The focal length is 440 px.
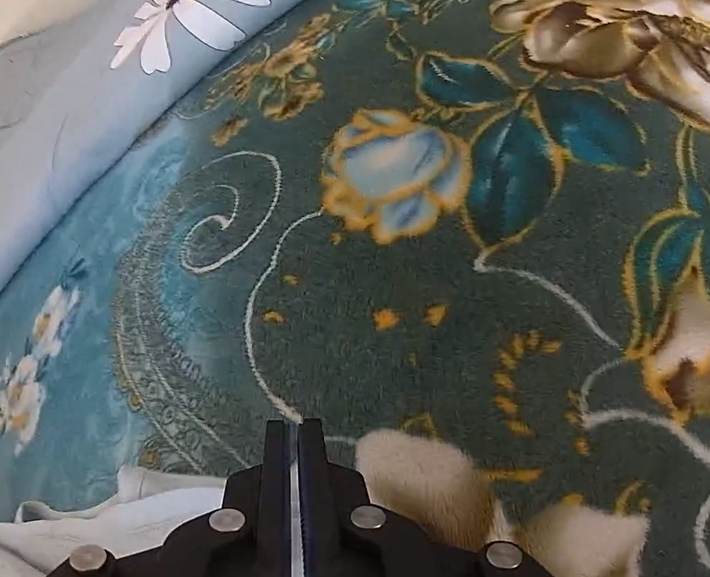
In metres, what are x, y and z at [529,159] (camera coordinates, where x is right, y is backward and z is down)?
(0.071, -0.161, -0.051)

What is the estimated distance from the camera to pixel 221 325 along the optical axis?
0.208 m

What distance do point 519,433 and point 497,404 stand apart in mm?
12

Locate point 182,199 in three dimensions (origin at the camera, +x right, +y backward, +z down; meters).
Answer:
(-0.114, -0.277, -0.062)

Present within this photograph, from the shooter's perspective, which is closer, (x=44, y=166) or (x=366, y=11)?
(x=366, y=11)

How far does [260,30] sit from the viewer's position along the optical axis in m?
0.322

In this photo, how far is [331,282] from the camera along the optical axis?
18.5 centimetres

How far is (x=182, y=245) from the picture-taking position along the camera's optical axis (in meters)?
0.254

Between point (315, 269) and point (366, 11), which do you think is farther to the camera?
point (366, 11)

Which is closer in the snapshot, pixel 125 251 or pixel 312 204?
pixel 312 204

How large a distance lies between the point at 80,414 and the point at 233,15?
32.8 cm

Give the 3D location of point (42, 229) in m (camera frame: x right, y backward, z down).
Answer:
(-0.340, -0.395, -0.072)

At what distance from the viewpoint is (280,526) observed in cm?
7.6

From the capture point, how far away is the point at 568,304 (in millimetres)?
133

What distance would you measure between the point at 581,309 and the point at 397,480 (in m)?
0.082

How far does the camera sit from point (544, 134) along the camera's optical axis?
0.531ft

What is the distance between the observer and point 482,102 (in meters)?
0.184

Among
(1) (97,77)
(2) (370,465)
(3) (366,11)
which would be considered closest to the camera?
(2) (370,465)

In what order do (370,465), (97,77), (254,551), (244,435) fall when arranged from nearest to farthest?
1. (254,551)
2. (370,465)
3. (244,435)
4. (97,77)

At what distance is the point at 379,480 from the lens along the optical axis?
0.140 meters

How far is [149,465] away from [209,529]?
0.510 ft

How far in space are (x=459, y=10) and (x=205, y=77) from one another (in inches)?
9.16

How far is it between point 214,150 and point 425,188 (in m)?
0.166
